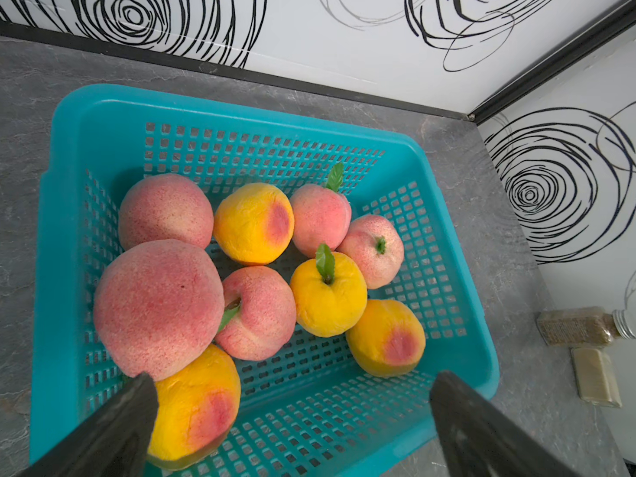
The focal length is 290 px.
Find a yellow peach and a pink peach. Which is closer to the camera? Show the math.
Yellow peach: at (386, 339), depth ~ 27.9 cm
Pink peach: at (158, 299), depth ~ 15.5 cm
Compare the depths: 15.5 < 27.9
Closer: pink peach
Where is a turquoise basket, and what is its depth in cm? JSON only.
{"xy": [326, 420], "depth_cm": 23.8}
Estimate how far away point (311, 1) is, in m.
0.375
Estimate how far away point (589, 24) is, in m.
0.556
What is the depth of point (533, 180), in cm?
66.3
